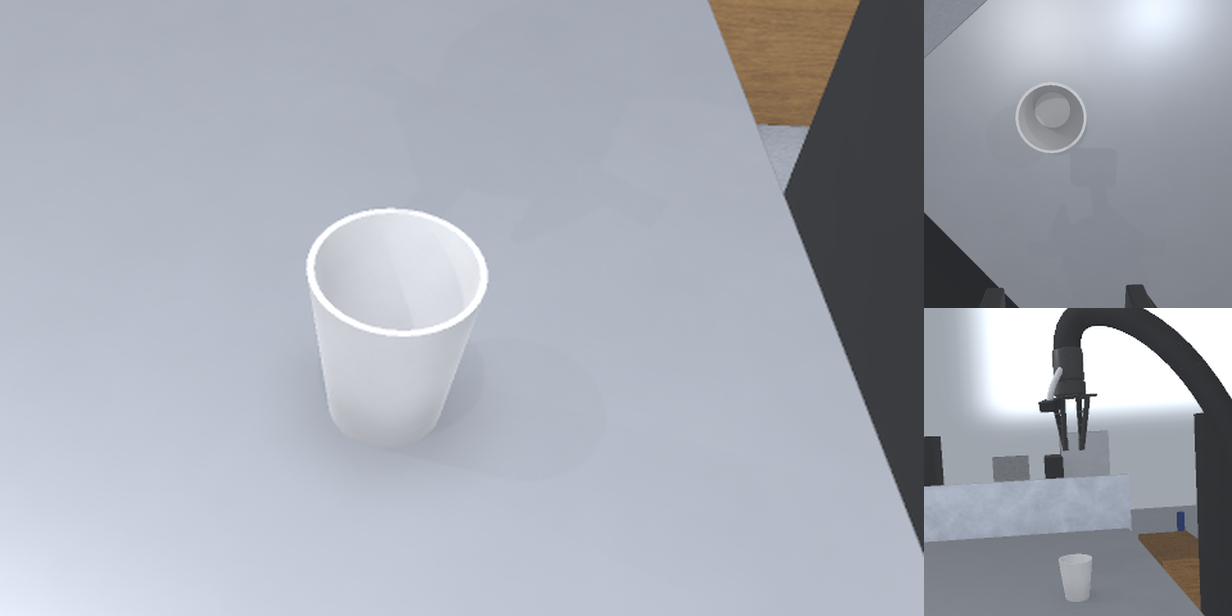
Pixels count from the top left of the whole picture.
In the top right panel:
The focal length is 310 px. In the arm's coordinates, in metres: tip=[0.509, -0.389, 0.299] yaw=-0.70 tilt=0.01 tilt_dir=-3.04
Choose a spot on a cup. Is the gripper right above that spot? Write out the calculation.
Cup: at (1051, 117)
Where the gripper would land: (1060, 143)
Offset right in the picture ≈ -0.011 m
Offset up in the picture ≈ 0.021 m
Picture right, in the arm's axes = (cos(yaw), sin(yaw)) = (cos(-0.70), sin(-0.70)) = (0.765, -0.644)
Picture up, in the arm's axes = (-sin(yaw), cos(yaw)) = (0.644, 0.765)
Move = offset right × picture right + offset up × picture up = -0.011 × (0.765, -0.644) + 0.021 × (0.644, 0.765) = (0.005, 0.023) m
New position = tip + move = (0.509, -0.389) + (0.005, 0.023) = (0.514, -0.366) m
Distance to move = √(0.005² + 0.023²) = 0.024 m
Lined up (within 0.02 m)? 0.024 ≥ 0.02, so no
